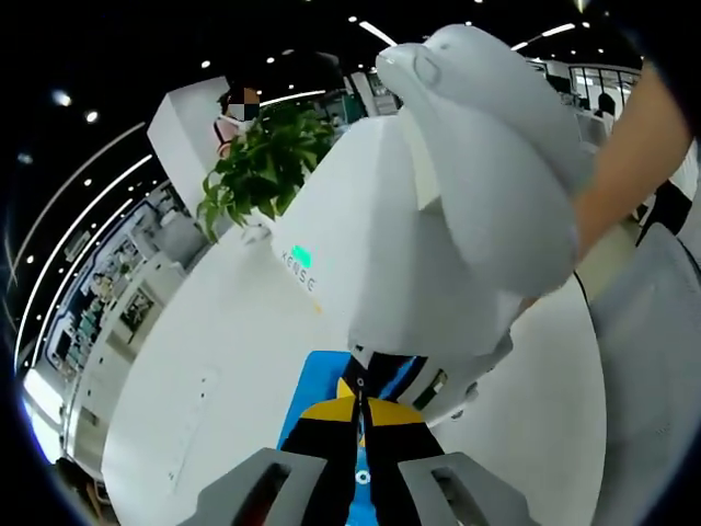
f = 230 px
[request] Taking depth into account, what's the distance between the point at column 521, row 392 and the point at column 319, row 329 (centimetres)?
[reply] Straight line: 29.0 cm.
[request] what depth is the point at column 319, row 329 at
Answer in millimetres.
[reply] Around 345 mm.
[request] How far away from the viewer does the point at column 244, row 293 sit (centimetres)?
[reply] It's roughly 49.3 cm from the lens.
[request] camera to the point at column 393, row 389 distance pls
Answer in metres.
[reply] It's roughly 0.124 m from the lens.
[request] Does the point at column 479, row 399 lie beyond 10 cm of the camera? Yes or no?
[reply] yes
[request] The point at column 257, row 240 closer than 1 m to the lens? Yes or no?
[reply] yes
